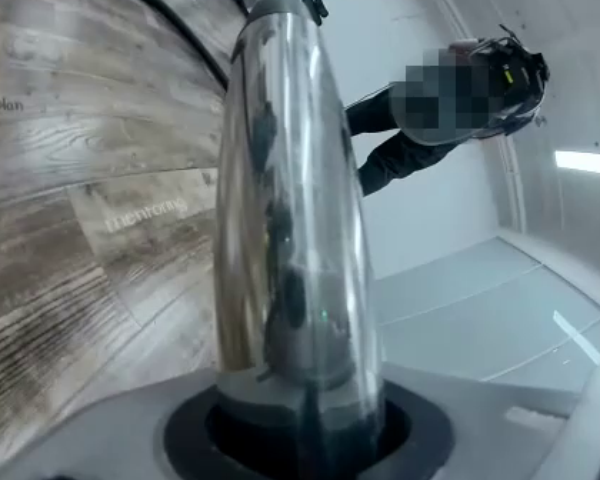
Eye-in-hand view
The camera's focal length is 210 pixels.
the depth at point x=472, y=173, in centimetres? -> Approx. 284.8cm.
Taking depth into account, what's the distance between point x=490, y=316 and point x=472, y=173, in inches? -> Approx. 88.1in.
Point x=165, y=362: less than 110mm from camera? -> No.
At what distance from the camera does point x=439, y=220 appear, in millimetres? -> Approx. 3148mm.
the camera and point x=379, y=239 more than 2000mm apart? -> Yes.
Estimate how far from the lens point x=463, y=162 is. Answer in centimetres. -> Approx. 282.6cm.
